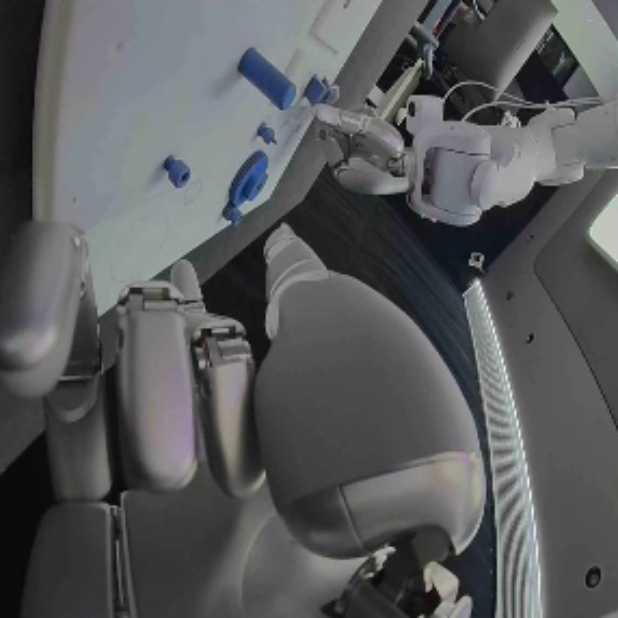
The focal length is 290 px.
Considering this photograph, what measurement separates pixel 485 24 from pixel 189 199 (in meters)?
1.655

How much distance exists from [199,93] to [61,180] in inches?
3.32

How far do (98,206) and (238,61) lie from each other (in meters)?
0.106

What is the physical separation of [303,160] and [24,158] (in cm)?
51.8

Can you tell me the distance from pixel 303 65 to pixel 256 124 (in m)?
0.066

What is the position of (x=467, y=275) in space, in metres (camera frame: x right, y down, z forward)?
(1.834, -0.282, 3.106)

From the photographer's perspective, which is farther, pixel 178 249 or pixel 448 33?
pixel 448 33

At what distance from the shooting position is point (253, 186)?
1.023 ft

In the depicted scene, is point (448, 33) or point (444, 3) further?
point (448, 33)

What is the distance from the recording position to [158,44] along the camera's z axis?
0.090 meters

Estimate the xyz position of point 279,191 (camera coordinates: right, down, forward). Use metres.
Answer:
(-0.054, -0.181, 0.539)

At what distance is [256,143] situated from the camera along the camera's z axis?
0.283 meters

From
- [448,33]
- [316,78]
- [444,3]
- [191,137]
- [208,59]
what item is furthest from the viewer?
[448,33]

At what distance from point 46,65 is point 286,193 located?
0.572m

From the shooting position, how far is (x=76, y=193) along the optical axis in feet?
0.323

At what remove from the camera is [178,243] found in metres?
0.269

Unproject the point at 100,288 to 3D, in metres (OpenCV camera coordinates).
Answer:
(-0.158, -0.011, 0.184)

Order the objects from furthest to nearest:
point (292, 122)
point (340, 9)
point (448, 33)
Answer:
point (448, 33), point (292, 122), point (340, 9)

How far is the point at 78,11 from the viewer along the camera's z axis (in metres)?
0.051

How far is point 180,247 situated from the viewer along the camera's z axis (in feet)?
0.921

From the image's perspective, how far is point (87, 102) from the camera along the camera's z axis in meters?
0.077

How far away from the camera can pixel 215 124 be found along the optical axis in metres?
0.171

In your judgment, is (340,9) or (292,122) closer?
(340,9)
